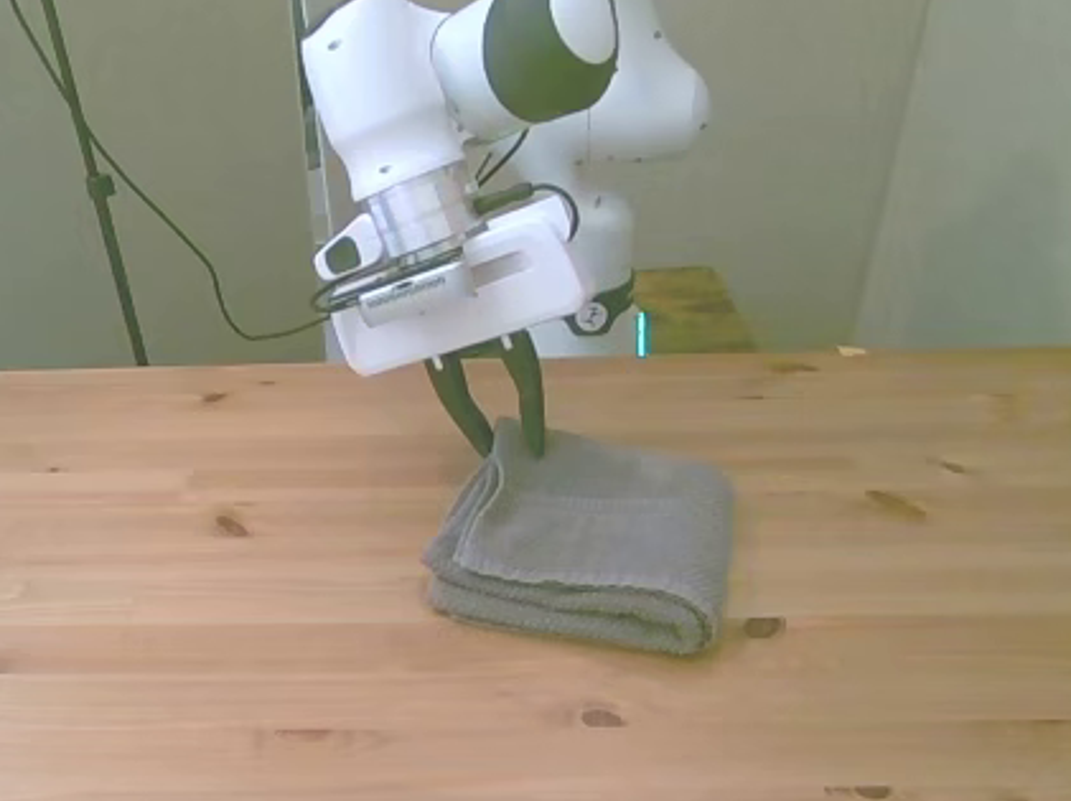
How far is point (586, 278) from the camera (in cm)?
70.3
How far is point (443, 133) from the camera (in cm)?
69.5
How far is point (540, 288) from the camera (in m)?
0.699
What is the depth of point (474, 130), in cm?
73.3
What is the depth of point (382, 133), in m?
0.675
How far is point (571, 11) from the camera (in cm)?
64.6
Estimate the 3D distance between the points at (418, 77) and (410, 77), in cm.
0.6
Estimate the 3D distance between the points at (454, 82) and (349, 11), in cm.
8.8
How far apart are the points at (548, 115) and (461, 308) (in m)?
0.146
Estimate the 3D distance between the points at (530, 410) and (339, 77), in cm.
27.0
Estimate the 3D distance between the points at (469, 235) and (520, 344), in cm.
8.7
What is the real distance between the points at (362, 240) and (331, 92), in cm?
10.2
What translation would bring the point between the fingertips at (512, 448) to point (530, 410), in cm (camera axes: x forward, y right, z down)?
-3.1, 1.1, -2.9
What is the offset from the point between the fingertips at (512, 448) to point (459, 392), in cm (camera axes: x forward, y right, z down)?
-1.4, -4.2, -4.3
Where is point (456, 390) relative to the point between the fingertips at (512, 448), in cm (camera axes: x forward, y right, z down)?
-1.4, -4.4, -4.5
